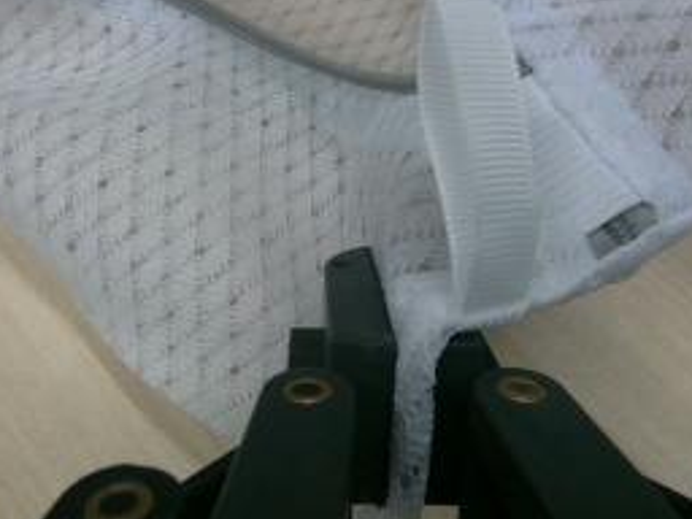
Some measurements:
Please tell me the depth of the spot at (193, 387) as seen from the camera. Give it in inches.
It's about 4.1 in away.
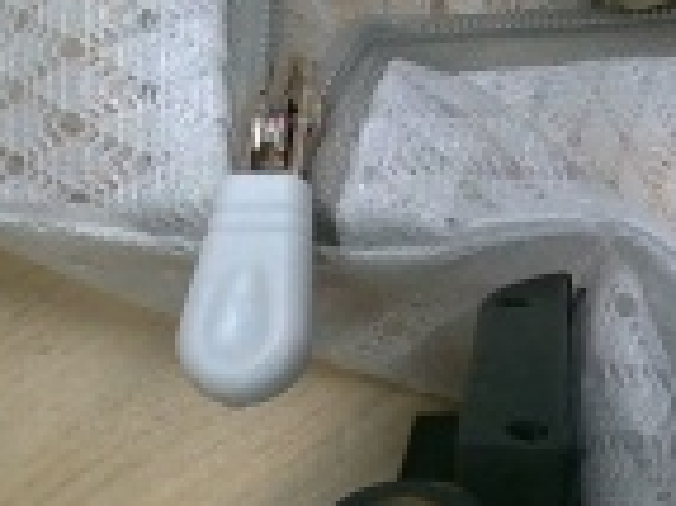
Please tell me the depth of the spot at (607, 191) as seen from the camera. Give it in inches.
It's about 3.9 in away.
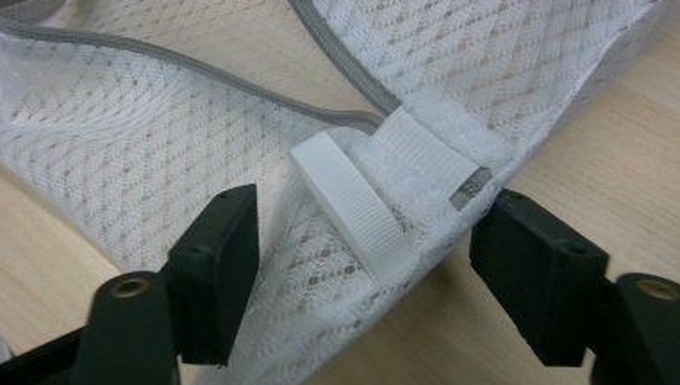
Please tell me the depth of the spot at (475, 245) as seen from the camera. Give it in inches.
It's about 3.8 in away.
